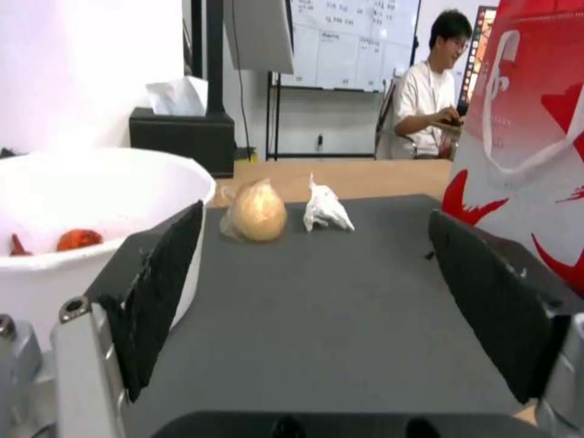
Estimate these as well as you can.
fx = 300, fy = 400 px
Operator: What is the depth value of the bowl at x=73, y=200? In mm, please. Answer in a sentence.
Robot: The distance from the camera to the bowl at x=73, y=200 comes out to 352 millimetres.
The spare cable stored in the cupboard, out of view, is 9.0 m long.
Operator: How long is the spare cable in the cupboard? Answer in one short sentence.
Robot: The spare cable is 9.0 m long.
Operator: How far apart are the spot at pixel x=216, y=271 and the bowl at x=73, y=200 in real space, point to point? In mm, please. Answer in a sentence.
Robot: Measured point to point, the spot at pixel x=216, y=271 and the bowl at x=73, y=200 are 183 millimetres apart.
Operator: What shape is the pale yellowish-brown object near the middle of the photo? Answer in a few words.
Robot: Roughly round
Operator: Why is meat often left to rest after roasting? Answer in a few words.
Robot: To keep it juicy
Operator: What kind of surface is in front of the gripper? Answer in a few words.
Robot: A dark grey tabletop mat
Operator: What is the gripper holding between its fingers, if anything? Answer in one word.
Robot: Nothing
